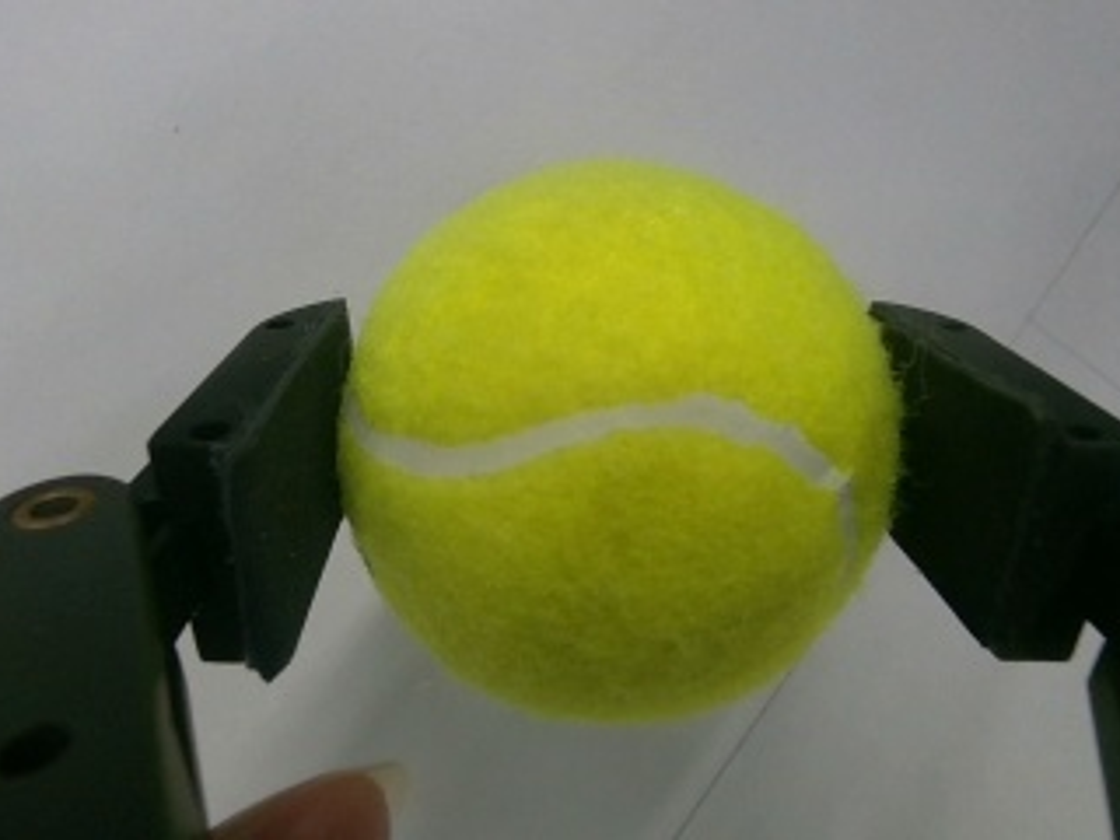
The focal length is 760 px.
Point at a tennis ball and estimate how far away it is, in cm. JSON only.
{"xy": [621, 414], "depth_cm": 7.9}
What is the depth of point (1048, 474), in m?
0.08
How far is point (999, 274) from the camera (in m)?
0.19
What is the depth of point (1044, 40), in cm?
22.2
